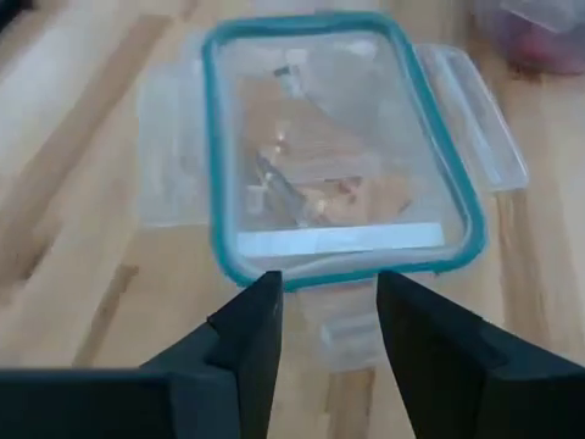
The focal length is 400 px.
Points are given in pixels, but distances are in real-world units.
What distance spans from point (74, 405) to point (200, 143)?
0.259 m

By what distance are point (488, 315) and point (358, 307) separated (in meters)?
0.073

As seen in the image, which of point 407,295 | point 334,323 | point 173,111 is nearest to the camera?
point 407,295

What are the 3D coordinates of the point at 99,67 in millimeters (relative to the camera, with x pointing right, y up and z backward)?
(-155, 122, -318)

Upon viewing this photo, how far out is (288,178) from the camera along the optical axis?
27.3 cm

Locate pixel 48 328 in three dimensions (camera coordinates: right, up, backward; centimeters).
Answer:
(-12.9, -5.8, -20.9)

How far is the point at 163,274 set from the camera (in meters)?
0.227

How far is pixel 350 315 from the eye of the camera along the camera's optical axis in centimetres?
21.8

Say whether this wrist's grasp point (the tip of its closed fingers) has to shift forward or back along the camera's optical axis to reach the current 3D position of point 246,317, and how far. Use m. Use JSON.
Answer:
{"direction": "back", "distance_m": 0.033}

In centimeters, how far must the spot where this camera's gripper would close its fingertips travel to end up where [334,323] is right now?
11.3

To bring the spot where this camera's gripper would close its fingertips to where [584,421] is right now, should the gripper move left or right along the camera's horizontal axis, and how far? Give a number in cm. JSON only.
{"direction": "right", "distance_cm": 1.9}

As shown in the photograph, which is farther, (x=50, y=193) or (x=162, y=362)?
(x=50, y=193)

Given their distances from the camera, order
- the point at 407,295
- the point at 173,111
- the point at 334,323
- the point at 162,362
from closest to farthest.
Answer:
the point at 162,362, the point at 407,295, the point at 334,323, the point at 173,111

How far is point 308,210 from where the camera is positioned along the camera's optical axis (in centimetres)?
25.7

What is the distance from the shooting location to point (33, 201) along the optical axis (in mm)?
250

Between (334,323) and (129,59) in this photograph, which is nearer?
(334,323)

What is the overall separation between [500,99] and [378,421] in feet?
0.863

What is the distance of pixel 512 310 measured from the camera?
22.0 centimetres

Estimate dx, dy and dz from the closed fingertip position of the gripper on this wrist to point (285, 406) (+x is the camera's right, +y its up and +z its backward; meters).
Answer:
(-0.015, -0.072, -0.083)

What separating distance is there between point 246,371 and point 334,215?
7.75 inches

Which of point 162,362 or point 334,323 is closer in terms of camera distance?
point 162,362

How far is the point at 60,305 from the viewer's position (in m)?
0.216

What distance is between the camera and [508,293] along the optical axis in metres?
0.226

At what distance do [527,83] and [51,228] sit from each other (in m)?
0.373

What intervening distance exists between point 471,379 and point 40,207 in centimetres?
26.5

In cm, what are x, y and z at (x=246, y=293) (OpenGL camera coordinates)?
(-1.0, -1.7, -8.9)

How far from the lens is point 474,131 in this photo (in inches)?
11.61
